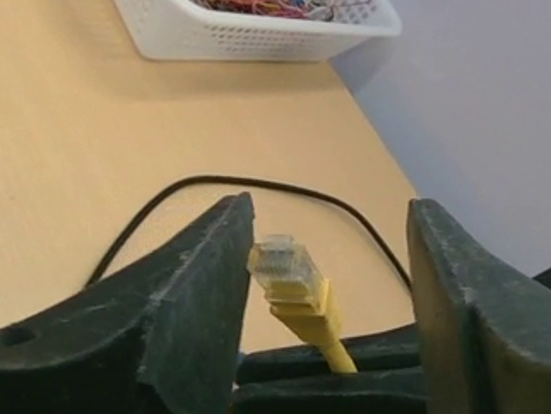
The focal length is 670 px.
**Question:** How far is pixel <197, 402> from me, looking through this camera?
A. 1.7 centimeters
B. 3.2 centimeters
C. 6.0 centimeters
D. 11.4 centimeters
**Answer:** D

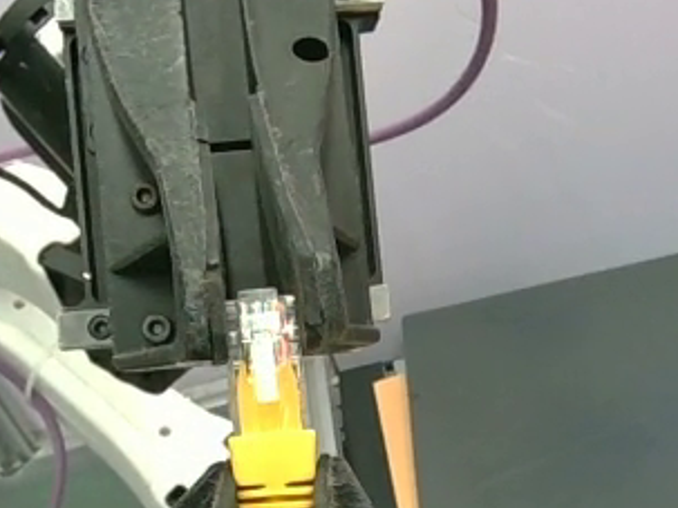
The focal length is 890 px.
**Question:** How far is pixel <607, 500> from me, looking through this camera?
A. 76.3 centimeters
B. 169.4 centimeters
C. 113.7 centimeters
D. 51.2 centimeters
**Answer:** D

